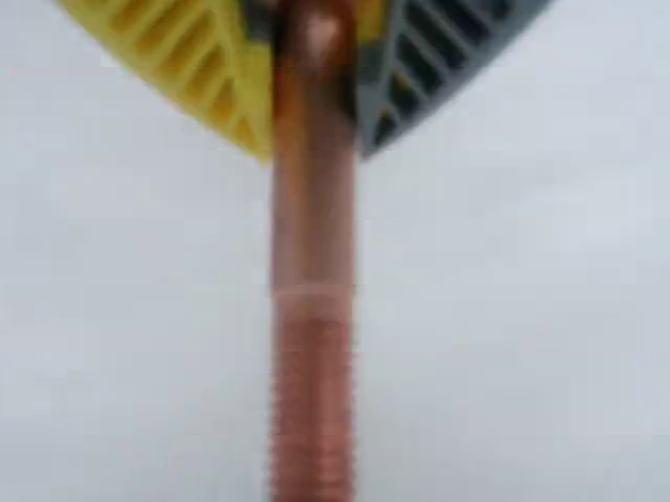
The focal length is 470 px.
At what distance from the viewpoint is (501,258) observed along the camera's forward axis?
0.642 feet

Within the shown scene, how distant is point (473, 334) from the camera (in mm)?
206

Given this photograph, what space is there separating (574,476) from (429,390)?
0.269 feet

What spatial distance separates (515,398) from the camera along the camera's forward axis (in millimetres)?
213

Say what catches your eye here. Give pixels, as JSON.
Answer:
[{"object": "copper bolt", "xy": [310, 315]}]

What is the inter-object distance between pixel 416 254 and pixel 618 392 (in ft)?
0.363

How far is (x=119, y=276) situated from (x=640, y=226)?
21.5 centimetres

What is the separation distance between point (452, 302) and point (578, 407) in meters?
0.076

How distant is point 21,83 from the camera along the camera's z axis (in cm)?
18.4

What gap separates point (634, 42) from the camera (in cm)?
17.0

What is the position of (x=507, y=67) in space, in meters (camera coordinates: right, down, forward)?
(0.067, -0.065, 0.174)

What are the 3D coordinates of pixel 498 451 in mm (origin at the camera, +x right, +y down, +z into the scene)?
(81, 95, 221)

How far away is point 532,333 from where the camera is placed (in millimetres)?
205

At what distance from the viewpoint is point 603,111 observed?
0.178 m

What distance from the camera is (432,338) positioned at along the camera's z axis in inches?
8.16
